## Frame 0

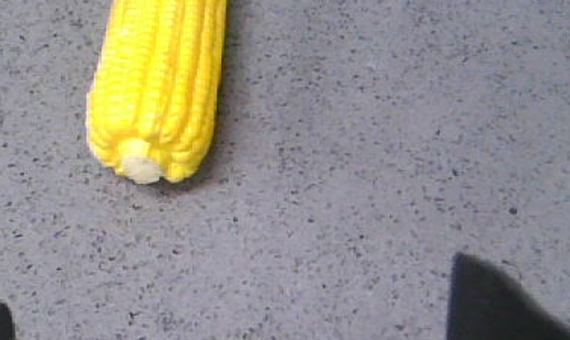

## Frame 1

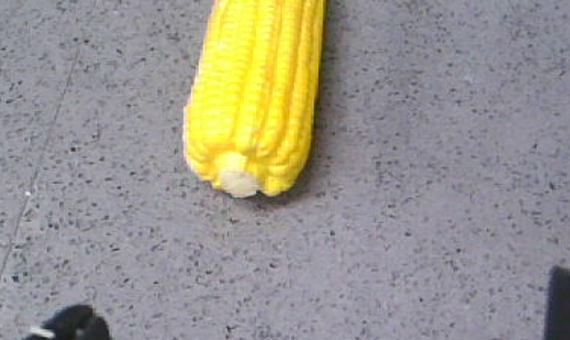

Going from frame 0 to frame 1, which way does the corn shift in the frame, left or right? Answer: right
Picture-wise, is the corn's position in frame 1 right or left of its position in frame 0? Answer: right
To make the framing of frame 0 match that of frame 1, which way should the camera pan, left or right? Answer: left
